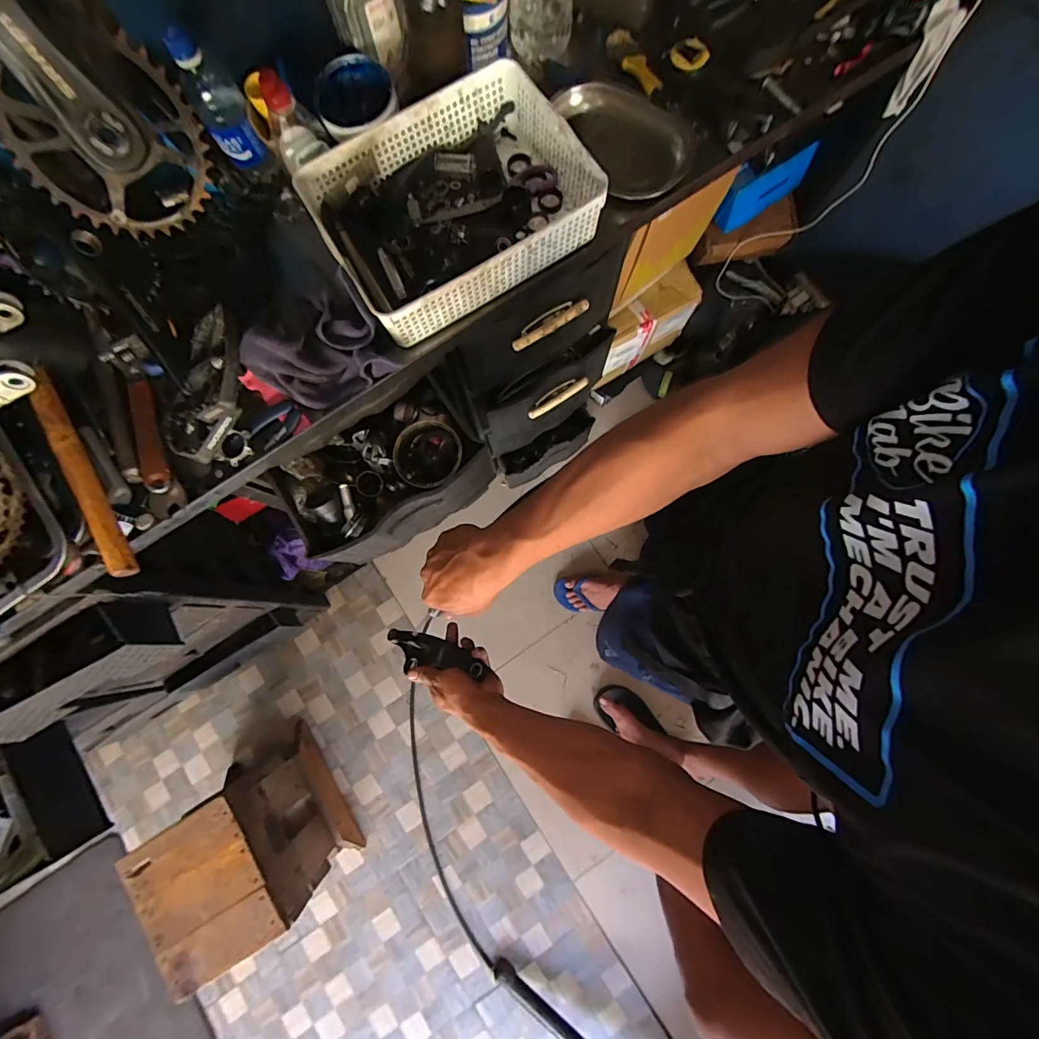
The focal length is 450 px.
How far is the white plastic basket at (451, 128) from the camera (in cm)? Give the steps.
Edge pixels: (342, 268), (575, 133)
Real size ≈ 35.5 cm
Apparent size = √((575 − 342)² + (268 − 133)²) = 269 px
Depth = focal length × real size / apparent size = 450 × 35.5 / 269 = 59.4 cm
